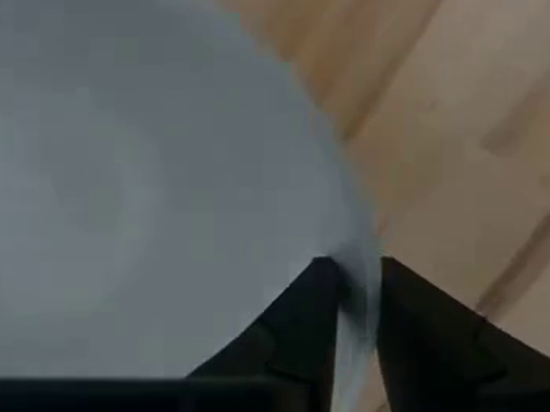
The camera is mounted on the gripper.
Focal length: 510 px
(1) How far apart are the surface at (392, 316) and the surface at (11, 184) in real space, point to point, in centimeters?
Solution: 11.7cm.
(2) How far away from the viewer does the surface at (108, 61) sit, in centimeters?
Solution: 12.9cm.
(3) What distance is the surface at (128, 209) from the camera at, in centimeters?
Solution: 14.9cm.
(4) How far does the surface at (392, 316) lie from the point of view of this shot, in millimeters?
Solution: 86mm.
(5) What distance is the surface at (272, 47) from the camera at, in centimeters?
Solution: 13.7cm.
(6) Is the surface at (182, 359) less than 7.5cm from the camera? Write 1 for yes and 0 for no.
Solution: 0
